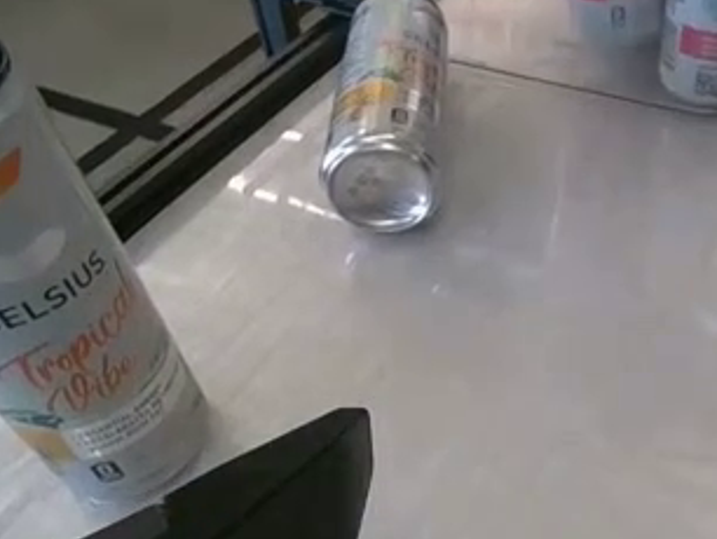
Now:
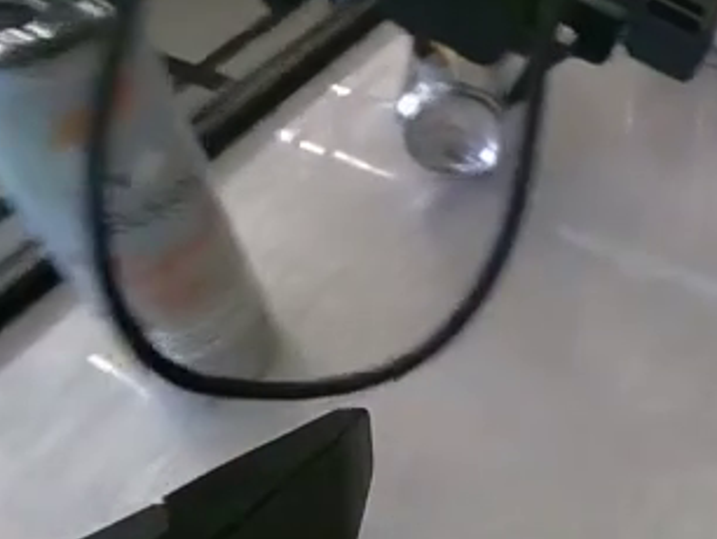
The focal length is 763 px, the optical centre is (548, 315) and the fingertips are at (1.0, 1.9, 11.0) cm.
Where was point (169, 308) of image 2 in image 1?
[83, 398]
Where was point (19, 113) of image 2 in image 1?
out of view
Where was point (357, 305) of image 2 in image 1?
[291, 380]
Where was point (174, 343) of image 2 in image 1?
[92, 436]
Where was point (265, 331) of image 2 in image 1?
[194, 418]
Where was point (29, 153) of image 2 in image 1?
out of view
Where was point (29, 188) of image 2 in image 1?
out of view
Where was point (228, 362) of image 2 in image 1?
[154, 452]
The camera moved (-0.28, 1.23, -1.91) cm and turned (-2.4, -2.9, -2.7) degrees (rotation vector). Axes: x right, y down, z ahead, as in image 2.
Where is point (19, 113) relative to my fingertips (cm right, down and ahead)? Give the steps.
Same point in image 1: out of view, so can't triangulate
Depth by eye: about 19.6 cm
Right of the camera: about -13.8 cm
Down from the camera: about -5.3 cm
Offset = (right, down, depth) - fingertips = (-13.8, -5.3, 19.6) - (1.0, 1.9, 11.0) = (-14.8, -7.2, 8.6) cm
Between the fingers? no
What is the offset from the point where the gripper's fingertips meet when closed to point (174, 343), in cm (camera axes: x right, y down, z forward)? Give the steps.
Same point in image 1: (92, 436)
Lens distortion: small
With the camera's turn undone = (92, 436) rotated by (2.4, 2.9, 2.7) degrees = (141, 381)
Shift in y = 381 - 343 = 38 px
Pixels from centre = 381 - 315 = 66 px
Depth = (focal length * move down - pixels from centre * move ahead) / shift = (763 * 1.23 - 66 * (-1.91)) / 38 = (938.49 - (-126.06)) / 38 = 1064.55 / 38 = 28.0 cm
Right of the camera = (x - centre x) * depth / focal length = (174 - 548) * 28.0 / 763 = -13.7 cm
Down from the camera = (y - centre y) * depth / focal length = (343 - 315) * 28.0 / 763 = 1.0 cm
Offset = (right, down, depth) - fingertips = (-13.7, 1.0, 28.0) - (1.0, 1.9, 11.0) = (-14.7, -0.9, 17.0) cm
Between the fingers? no
